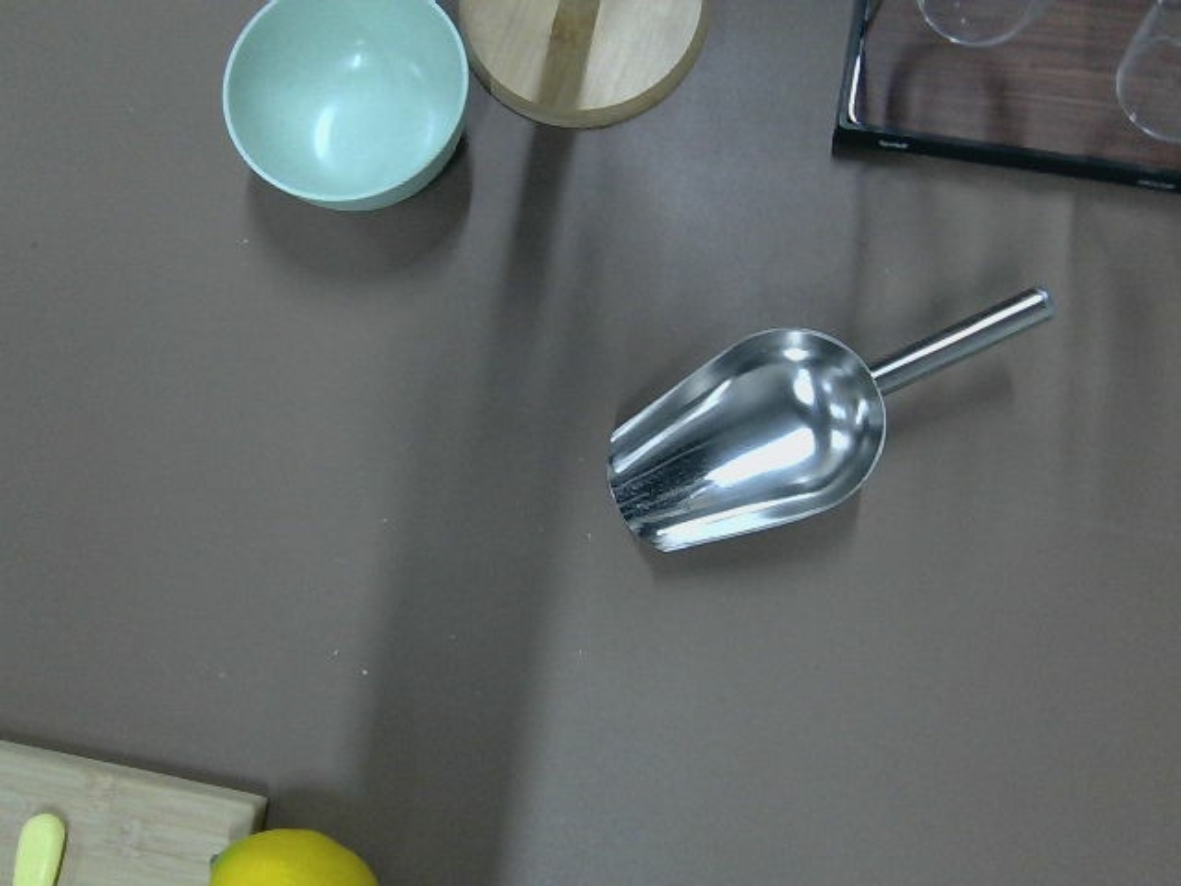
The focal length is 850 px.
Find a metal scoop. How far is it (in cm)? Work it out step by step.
Location: (768, 434)
Edge pixels: (810, 331), (861, 484)
Size in the image = √((861 − 810)² + (484 − 331)²) = 161 px
Real size ≈ 8.1 cm
Distance = focal length × real size ÷ size in the image = 850 × 8.1 ÷ 161 = 42.8 cm
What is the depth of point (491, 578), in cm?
47.0
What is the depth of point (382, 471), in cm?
48.3
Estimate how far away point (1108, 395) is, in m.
0.47
